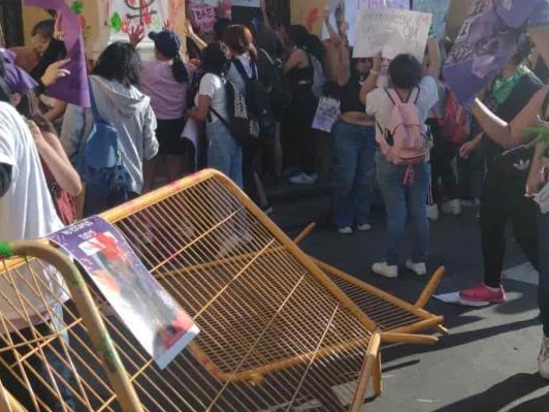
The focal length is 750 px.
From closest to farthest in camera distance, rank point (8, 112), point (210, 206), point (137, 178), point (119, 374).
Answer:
1. point (119, 374)
2. point (8, 112)
3. point (210, 206)
4. point (137, 178)

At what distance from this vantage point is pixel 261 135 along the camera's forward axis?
6.78 meters

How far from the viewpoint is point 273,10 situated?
33.2ft

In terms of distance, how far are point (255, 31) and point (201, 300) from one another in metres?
6.18

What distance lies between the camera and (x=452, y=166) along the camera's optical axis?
859 cm

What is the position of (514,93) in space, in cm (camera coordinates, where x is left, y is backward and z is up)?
(-152, -480, 71)

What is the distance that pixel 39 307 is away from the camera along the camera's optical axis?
2.65m

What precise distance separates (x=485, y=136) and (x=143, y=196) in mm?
3534

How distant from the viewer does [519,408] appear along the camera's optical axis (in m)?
3.91

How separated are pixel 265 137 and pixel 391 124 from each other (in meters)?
1.52

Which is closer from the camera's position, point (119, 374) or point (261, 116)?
point (119, 374)

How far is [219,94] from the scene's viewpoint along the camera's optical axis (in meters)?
6.31

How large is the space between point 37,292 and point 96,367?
96.1 inches

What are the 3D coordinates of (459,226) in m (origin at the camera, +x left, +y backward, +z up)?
(-1.96, -7.95, -0.22)

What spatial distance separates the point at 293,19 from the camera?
10.1 meters

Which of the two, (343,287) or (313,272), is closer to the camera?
(313,272)

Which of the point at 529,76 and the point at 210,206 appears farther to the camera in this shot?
the point at 529,76

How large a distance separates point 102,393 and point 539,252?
2.52 meters

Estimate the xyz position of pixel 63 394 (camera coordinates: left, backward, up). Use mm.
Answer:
(905, -3191, -810)

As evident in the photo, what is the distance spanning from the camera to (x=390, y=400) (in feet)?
13.0

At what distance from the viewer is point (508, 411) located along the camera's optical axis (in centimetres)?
388

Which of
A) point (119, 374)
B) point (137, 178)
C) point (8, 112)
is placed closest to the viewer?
point (119, 374)

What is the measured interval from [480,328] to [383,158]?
1.71 metres
